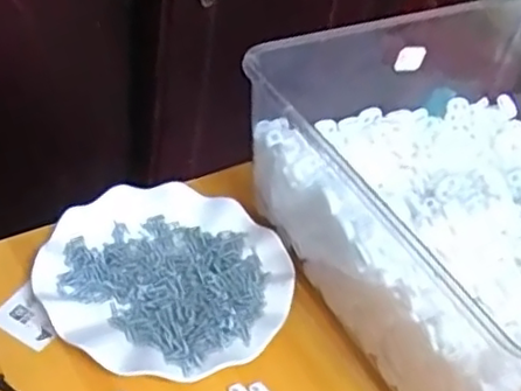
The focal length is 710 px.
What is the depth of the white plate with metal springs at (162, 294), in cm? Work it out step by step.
Edge pixels: (30, 281), (295, 281)
True size ≈ 20.0 cm
Size in pixels = 295 - 30 = 265 px
Distance from the camera = focal length × true size / size in pixels = 710 × 20.0 / 265 = 53.6 cm
